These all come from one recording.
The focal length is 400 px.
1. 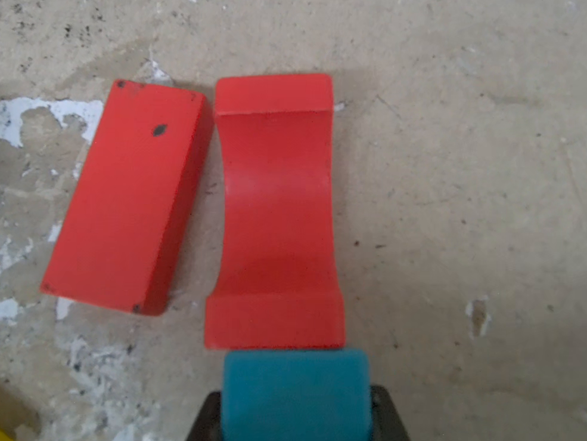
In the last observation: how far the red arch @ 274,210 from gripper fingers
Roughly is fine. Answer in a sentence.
I'd put it at 2 inches.

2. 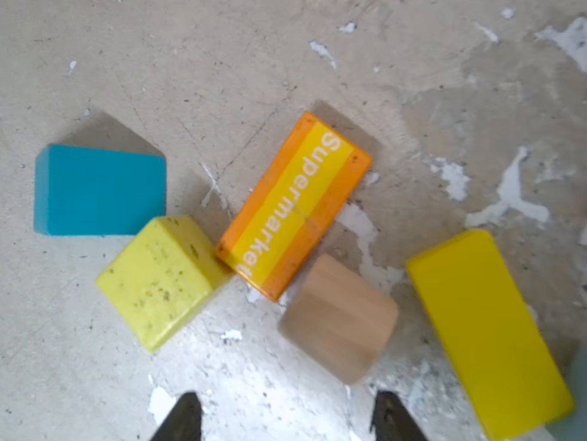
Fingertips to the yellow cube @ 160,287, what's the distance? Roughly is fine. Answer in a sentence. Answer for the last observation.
It's 2 inches.

